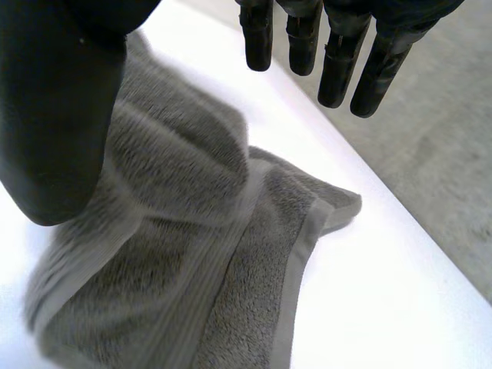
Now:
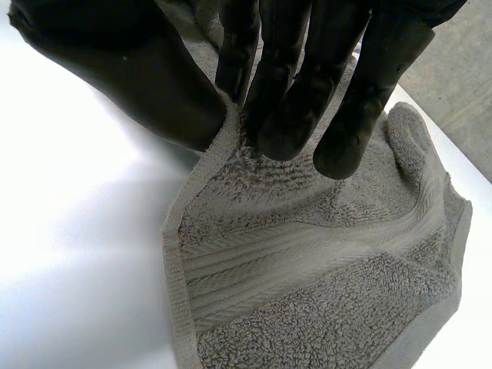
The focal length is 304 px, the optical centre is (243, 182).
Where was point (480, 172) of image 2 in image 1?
[412, 215]
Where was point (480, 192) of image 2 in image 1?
[410, 239]
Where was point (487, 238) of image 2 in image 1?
[414, 291]
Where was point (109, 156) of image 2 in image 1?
out of view
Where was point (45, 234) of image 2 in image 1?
out of view
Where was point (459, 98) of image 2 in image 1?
[389, 146]
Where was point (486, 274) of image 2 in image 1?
[410, 335]
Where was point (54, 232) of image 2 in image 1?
out of view
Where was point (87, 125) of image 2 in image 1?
out of view
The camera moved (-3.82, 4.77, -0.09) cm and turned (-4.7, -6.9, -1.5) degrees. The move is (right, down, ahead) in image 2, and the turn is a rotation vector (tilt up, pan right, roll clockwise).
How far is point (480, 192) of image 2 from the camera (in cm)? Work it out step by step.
Same point in image 1: (410, 239)
Lens distortion: small
With the camera's turn undone = (410, 239) rotated by (4.7, 6.9, 1.5) degrees = (457, 222)
Parallax in y = 222 - 192 = 30 px
Pixels from centre = 222 - 182 = 40 px
Depth = (focal length * move down - pixels from centre * move ahead) / parallax = (304 * 4.77 - 40 * (-0.09)) / 30 = (1450.08 - (-3.6)) / 30 = 1453.68 / 30 = 48.5 cm
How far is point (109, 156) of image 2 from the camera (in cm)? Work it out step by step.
Same point in image 1: out of view, so can't triangulate
Estimated depth: about 16.5 cm
